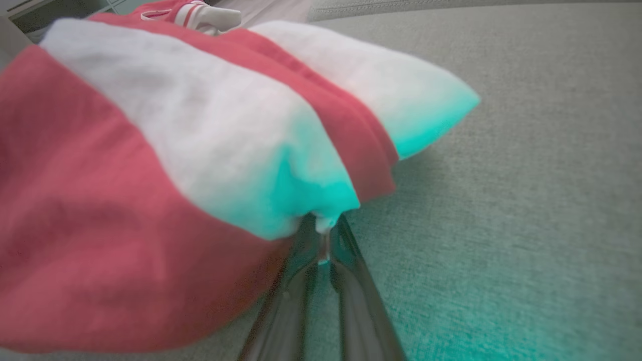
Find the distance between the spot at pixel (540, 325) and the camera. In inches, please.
2.7

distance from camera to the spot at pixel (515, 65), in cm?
13.2

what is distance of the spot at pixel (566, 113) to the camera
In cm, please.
10.5

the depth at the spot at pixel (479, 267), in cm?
8.1

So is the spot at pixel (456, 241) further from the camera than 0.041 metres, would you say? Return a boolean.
true

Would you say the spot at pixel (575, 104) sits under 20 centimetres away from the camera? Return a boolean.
true

